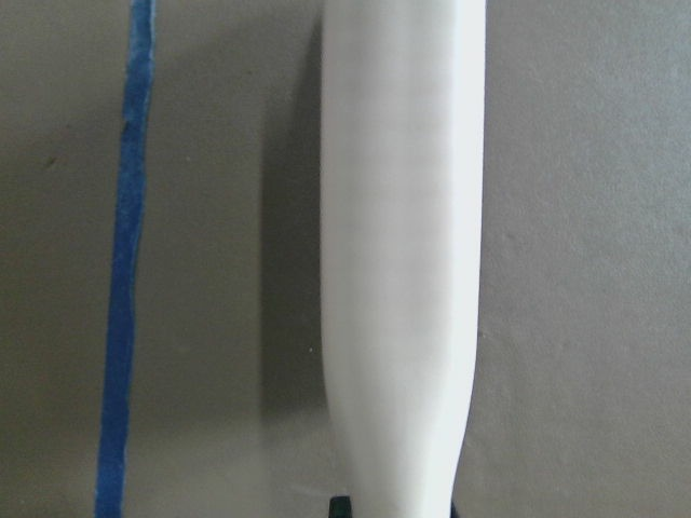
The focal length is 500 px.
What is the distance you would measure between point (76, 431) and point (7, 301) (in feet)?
0.174

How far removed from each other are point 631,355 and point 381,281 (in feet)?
0.408

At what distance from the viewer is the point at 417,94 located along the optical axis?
0.400 ft

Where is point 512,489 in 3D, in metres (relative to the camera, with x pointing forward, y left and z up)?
(0.188, -0.062, -0.087)

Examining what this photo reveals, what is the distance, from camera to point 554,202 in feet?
0.612

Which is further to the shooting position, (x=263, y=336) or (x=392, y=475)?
(x=263, y=336)

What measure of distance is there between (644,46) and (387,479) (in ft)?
0.591

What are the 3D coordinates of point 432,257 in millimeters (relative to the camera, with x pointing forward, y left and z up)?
(122, -21, 0)

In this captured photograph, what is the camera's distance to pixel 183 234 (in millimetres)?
181

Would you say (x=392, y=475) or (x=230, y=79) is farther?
(x=230, y=79)

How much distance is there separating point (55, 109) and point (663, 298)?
0.235 meters

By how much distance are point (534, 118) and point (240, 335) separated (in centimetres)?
13.5

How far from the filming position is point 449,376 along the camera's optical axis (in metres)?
0.122

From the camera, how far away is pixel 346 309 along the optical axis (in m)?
0.124

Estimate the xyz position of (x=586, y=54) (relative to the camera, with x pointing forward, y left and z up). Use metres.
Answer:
(0.186, -0.089, 0.076)

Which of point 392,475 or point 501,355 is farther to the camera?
point 501,355

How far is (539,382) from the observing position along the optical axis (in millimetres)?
188

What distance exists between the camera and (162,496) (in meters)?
0.183

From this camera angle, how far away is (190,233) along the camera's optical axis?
0.182 meters

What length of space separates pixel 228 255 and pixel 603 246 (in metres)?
0.140

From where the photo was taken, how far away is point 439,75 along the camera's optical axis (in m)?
0.123
